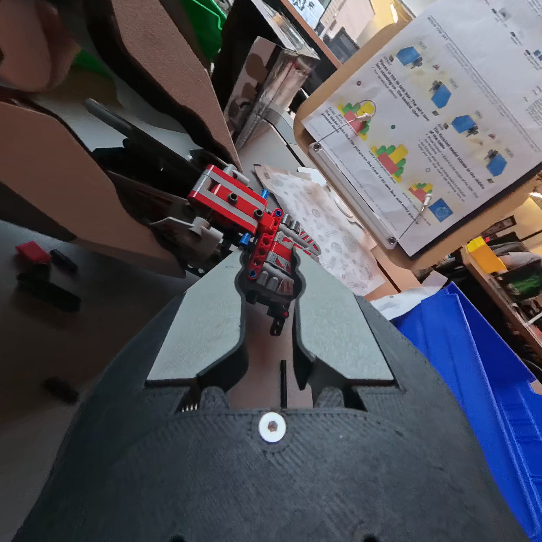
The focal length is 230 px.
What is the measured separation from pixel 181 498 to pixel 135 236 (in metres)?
0.094

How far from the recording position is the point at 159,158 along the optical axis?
0.422 ft

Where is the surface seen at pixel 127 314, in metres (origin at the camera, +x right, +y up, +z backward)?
(-0.096, -0.029, -0.152)

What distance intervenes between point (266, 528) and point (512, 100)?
0.552m

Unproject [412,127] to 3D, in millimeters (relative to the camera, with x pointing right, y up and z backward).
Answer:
(220, 223, -352)

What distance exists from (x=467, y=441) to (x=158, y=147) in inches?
6.55

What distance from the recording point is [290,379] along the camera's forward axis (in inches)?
8.04

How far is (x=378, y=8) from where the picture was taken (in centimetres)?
478.4

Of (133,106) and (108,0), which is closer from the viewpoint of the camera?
(108,0)

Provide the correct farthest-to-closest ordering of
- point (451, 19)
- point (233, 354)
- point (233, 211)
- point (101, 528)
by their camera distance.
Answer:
1. point (451, 19)
2. point (233, 211)
3. point (233, 354)
4. point (101, 528)

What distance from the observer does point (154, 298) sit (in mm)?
168

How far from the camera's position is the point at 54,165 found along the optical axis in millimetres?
74

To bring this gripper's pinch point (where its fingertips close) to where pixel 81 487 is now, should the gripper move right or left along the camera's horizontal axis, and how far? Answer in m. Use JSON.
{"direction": "left", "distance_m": 0.036}

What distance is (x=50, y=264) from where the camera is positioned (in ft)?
0.460

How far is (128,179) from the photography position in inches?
4.45

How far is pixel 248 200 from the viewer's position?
0.128 m

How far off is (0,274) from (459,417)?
209 mm

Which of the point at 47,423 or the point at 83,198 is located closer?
the point at 83,198

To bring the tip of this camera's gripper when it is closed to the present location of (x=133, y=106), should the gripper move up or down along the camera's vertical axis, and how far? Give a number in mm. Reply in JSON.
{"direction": "up", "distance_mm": 77}

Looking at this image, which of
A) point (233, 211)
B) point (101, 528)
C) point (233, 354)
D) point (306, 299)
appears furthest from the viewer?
point (233, 211)

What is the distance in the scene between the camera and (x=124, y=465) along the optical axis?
44 millimetres

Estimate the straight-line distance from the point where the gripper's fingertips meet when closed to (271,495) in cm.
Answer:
12.4

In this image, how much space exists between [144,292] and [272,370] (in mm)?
121

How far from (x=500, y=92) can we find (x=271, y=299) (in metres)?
0.479

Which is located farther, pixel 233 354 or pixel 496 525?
pixel 233 354

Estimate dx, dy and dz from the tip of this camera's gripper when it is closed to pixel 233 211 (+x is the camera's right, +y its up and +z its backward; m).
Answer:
(-0.019, 0.018, 0.031)

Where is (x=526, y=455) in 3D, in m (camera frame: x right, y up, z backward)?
(0.336, -0.243, -0.299)
